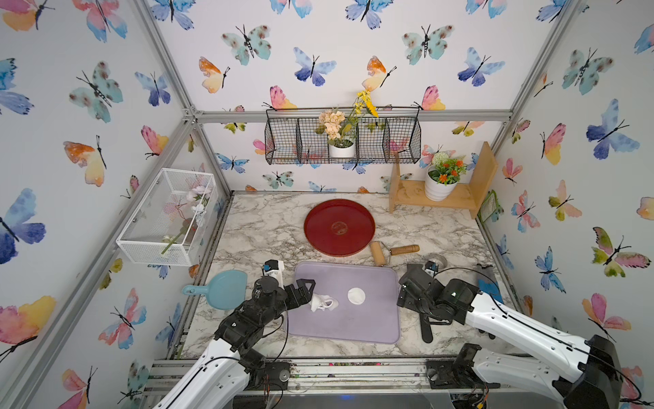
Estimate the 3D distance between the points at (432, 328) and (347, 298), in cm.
29.3
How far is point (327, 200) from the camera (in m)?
1.17
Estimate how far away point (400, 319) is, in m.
0.85
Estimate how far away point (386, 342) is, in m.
0.81
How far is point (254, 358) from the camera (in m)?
0.66
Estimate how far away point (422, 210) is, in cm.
117.4
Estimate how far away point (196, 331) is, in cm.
83.8
